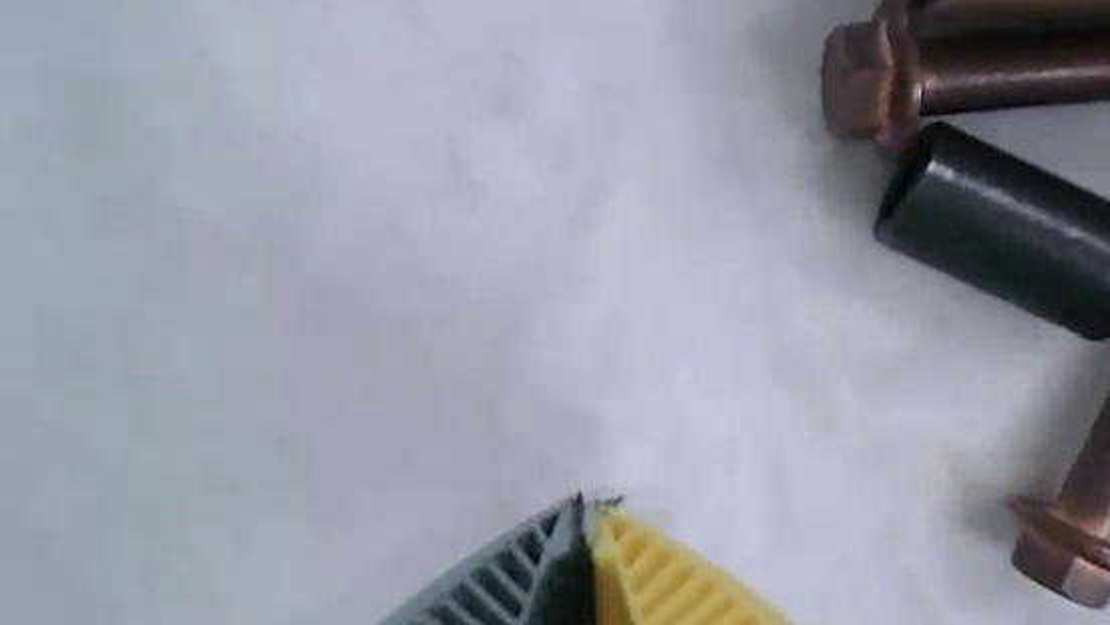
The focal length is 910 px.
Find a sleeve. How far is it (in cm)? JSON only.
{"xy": [1024, 234], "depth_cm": 12.1}
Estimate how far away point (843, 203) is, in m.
0.137
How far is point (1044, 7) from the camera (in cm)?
11.3
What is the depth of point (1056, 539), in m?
0.129
